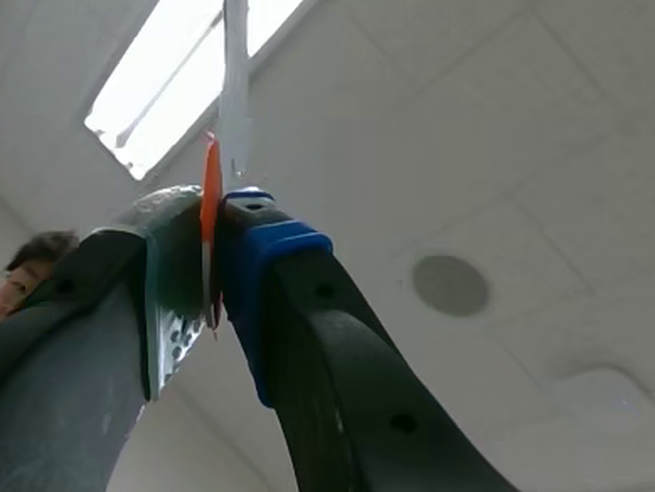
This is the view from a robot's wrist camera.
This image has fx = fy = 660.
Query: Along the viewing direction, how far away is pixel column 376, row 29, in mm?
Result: That's 1272 mm.
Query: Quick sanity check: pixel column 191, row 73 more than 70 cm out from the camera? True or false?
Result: true
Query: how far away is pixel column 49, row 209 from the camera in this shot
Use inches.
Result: Depth: 87.3 in.
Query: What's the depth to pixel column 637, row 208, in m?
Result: About 1.282 m from the camera.
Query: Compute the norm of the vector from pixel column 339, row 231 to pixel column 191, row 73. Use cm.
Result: I get 53.2 cm.
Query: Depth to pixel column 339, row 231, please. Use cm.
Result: Looks like 166.1 cm.
